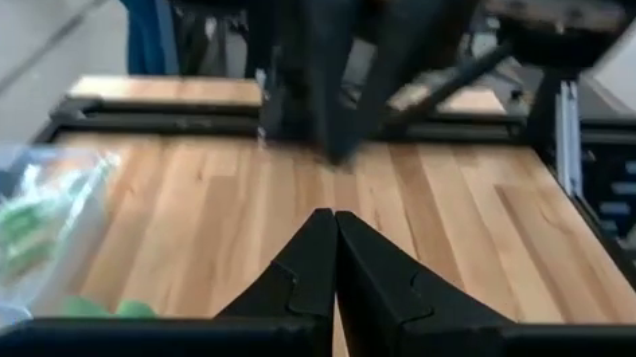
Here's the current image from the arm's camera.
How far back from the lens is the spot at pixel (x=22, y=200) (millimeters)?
447mm from the camera.

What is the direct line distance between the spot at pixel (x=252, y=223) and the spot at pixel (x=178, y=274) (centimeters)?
It comes to 10.8cm.

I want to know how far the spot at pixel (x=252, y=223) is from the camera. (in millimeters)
About 533mm from the camera.

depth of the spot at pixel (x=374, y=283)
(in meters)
0.070m or so.

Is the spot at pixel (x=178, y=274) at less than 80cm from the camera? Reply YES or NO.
YES

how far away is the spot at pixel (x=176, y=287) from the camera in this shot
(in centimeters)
Estimated at 45.4cm.

